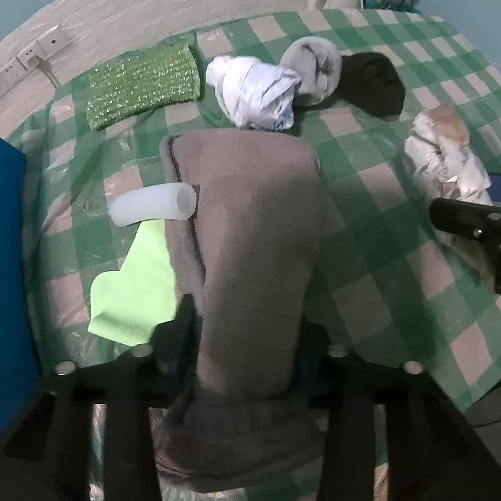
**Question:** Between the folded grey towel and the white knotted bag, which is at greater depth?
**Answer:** The white knotted bag is further.

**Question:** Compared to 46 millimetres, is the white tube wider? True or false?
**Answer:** false

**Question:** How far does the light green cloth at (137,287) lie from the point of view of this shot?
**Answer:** About 155 millimetres.

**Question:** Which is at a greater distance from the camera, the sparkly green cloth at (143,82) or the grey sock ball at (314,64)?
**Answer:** the sparkly green cloth

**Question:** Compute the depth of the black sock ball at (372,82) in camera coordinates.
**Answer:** Close to 155 millimetres.

